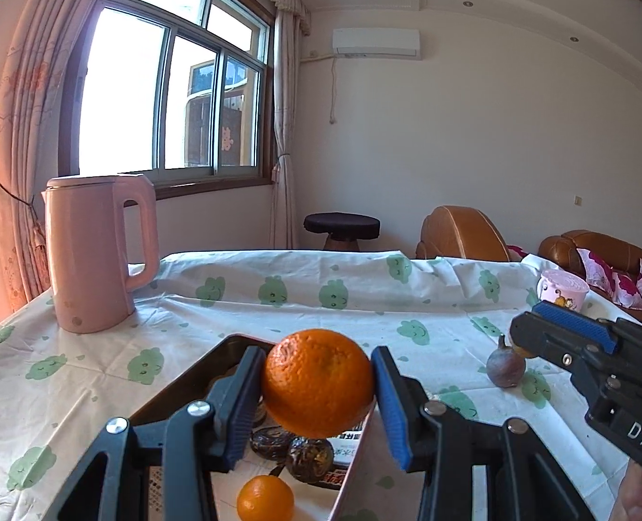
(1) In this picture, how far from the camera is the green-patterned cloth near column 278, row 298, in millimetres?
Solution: 430 mm.
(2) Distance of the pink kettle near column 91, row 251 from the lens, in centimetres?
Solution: Maybe 29.4 cm.
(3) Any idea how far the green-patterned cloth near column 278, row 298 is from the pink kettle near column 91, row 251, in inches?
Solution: About 11.4 in.
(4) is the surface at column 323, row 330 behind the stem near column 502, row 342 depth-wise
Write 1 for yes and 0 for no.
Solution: 0
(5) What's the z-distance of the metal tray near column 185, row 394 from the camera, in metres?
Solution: The metal tray near column 185, row 394 sits about 0.203 m away.
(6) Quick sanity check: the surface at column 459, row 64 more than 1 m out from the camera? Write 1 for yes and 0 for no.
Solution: 1
